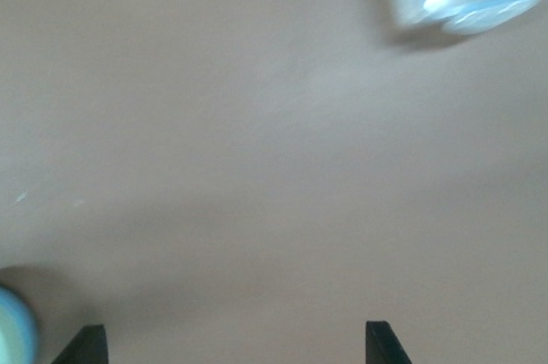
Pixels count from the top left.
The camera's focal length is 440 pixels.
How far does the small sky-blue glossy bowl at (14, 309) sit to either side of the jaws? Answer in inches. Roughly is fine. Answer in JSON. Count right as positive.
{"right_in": -9}
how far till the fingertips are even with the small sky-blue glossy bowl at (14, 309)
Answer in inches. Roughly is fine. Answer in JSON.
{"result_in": 10}
